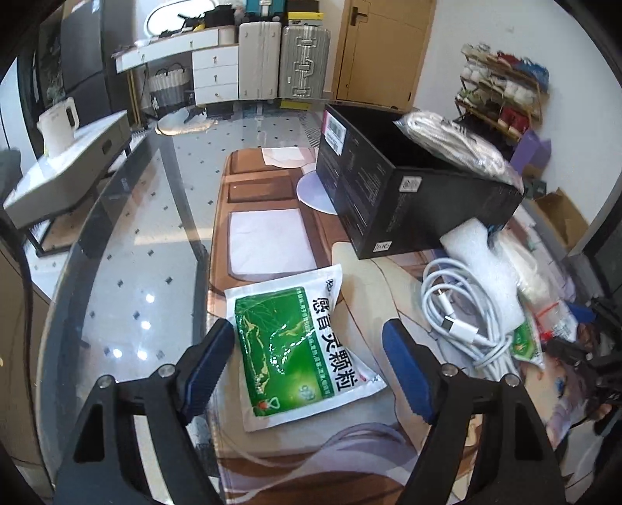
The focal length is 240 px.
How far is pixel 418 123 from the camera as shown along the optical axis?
6.34 inches

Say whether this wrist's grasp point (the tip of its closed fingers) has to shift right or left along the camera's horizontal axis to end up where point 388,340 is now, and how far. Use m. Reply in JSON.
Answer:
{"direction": "right", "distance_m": 0.038}

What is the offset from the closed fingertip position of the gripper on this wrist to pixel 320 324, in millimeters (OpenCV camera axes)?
(5, -2, -15)

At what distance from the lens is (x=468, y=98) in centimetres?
114.3

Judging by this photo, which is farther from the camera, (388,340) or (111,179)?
(111,179)

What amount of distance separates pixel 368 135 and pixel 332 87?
2312mm

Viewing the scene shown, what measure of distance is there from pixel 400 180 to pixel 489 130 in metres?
1.852

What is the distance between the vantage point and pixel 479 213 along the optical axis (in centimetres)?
15.1

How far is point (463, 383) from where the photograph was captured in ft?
0.199

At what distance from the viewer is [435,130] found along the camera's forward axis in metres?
0.156

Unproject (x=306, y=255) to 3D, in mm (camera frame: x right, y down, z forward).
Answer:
(-2, -2, 164)

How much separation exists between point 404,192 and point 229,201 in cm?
13.9

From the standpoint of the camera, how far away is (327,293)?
0.425 ft

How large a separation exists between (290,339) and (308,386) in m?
0.025

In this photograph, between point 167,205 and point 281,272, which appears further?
point 167,205

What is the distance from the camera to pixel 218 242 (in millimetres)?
163

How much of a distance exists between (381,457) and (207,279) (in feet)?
0.482

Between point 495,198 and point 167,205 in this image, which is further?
point 167,205

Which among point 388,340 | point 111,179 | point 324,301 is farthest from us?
point 111,179

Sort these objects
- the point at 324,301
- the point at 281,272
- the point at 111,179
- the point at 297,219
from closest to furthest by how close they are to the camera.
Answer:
the point at 324,301 < the point at 281,272 < the point at 297,219 < the point at 111,179

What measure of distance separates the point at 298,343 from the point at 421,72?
2878 mm

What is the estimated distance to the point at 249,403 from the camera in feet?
0.317

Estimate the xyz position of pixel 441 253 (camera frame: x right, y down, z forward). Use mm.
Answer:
(110, -4, 177)

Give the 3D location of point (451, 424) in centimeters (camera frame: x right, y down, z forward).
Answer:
(3.9, 4.6, 4.5)

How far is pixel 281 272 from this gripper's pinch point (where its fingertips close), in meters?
0.037

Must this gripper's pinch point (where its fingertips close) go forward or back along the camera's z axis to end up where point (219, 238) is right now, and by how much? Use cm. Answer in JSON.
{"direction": "forward", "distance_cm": 3.5}

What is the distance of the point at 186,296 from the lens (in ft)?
0.445
